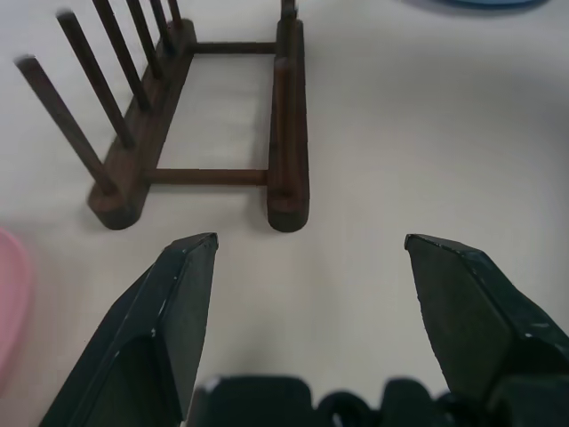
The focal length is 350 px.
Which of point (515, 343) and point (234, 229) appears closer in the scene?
point (515, 343)

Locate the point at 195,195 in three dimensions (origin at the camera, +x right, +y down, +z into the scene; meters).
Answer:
(-0.051, -0.011, 0.200)

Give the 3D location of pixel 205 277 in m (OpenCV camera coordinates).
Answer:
(-0.020, 0.016, 0.090)

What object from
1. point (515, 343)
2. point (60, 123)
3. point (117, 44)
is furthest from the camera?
point (117, 44)

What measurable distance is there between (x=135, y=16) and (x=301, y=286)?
0.183m

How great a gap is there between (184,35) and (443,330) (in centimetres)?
27.8

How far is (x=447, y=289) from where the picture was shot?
0.263 feet

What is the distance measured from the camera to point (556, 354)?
0.190 ft

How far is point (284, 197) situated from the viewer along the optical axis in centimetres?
17.7

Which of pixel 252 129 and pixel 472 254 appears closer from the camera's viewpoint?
pixel 472 254

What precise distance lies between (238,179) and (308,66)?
0.126m

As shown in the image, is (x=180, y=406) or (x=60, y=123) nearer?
(x=180, y=406)

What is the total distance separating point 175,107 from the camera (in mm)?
247

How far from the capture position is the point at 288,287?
16.2 cm

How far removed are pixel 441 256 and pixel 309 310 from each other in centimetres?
8.2

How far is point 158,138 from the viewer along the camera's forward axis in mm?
222

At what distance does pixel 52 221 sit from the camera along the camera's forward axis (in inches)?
7.51

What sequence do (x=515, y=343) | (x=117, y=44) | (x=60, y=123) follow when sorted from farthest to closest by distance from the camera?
(x=117, y=44)
(x=60, y=123)
(x=515, y=343)

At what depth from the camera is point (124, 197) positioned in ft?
0.596

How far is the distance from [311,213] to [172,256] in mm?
118

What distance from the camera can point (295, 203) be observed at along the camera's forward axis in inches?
6.89

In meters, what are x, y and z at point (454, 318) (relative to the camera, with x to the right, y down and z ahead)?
(0.037, 0.023, 0.077)

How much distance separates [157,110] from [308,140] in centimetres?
10.0
